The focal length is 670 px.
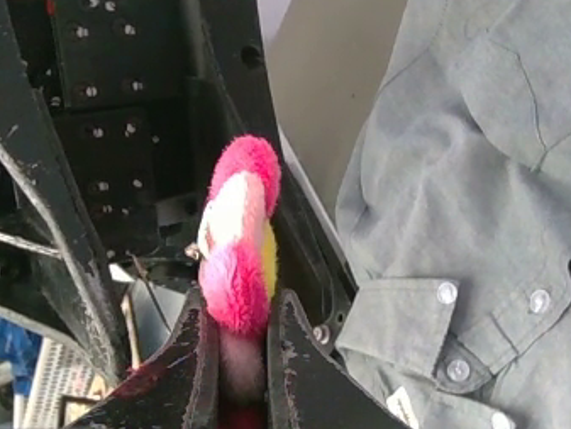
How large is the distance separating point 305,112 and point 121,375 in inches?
18.24

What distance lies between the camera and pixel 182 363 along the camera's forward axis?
3.89 inches

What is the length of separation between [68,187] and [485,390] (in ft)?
0.856

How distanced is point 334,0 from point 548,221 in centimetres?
32.9

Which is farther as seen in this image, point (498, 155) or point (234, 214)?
point (498, 155)

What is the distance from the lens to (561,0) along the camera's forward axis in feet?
1.080

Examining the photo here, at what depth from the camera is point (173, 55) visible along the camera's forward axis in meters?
0.209

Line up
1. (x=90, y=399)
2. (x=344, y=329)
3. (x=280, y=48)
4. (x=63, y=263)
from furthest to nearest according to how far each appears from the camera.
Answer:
(x=90, y=399), (x=280, y=48), (x=344, y=329), (x=63, y=263)

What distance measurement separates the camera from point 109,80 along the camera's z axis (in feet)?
0.659

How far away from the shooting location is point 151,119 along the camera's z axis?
21.2 centimetres

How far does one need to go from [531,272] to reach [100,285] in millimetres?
249

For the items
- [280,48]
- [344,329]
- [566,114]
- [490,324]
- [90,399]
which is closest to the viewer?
[566,114]

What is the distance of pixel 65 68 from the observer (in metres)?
0.194

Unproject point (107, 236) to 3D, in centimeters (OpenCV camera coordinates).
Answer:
(-5.7, 0.7, 21.1)

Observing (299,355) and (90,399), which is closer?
(299,355)

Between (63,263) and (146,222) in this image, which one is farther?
(146,222)

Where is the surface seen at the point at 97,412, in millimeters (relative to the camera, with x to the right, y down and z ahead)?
(-23, 24, 80)

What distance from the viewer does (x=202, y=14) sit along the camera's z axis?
0.632 feet

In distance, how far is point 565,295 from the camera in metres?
0.311

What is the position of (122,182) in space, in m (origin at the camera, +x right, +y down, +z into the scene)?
(-0.052, -0.010, 0.210)

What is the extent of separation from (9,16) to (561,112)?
0.254 metres

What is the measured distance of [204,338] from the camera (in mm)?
111

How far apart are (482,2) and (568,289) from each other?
0.178 meters
